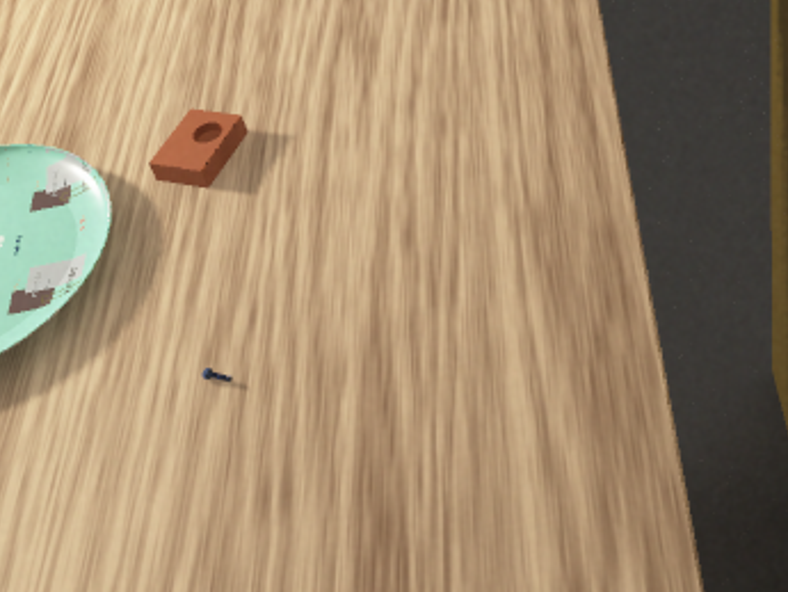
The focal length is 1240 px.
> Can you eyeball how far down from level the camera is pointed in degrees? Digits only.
46
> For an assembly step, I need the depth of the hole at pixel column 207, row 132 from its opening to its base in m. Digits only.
0.008
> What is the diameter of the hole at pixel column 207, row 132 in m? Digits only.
0.024
